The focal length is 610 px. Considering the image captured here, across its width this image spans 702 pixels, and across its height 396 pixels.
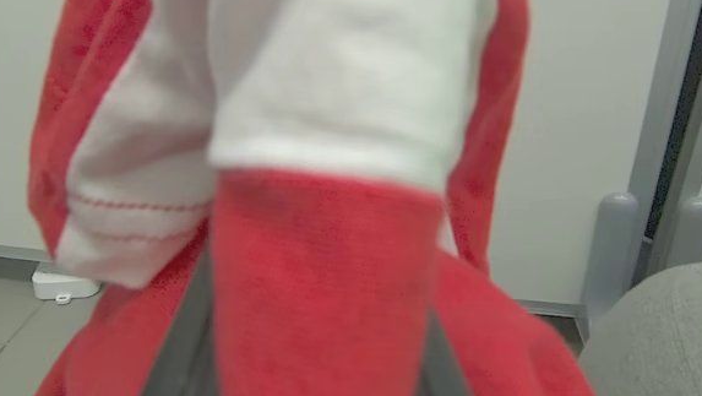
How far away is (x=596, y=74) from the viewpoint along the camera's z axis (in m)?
0.615

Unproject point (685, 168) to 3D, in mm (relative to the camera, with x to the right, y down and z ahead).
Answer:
(358, -32, 664)

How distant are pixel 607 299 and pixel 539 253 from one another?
0.101 metres

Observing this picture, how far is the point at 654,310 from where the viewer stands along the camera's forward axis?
0.416 metres

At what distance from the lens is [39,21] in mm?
651

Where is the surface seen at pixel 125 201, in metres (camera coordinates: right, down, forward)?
(-0.032, 0.001, 0.084)

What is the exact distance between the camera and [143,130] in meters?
0.080

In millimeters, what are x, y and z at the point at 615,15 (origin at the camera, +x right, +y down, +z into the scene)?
(258, -178, 580)

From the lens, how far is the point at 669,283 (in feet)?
1.414

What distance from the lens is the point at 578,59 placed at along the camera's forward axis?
60.8cm

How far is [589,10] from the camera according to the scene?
579 mm

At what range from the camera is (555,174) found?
2.240ft

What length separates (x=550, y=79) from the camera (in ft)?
2.044

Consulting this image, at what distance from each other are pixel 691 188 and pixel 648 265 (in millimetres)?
110

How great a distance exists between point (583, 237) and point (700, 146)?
15.9 cm
